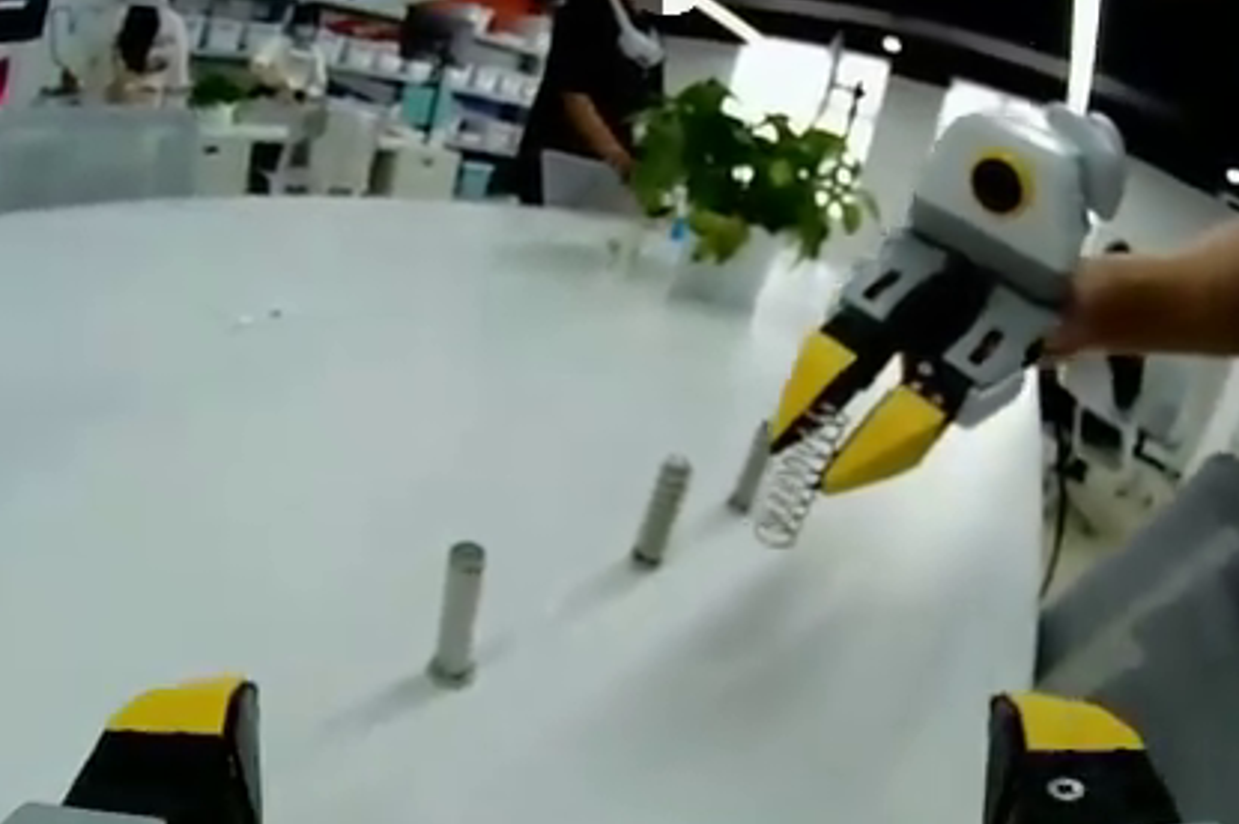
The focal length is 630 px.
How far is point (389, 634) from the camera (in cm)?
21.9
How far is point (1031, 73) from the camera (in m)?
3.667
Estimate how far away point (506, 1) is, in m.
4.597
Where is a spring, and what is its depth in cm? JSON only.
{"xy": [798, 470], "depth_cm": 20.1}
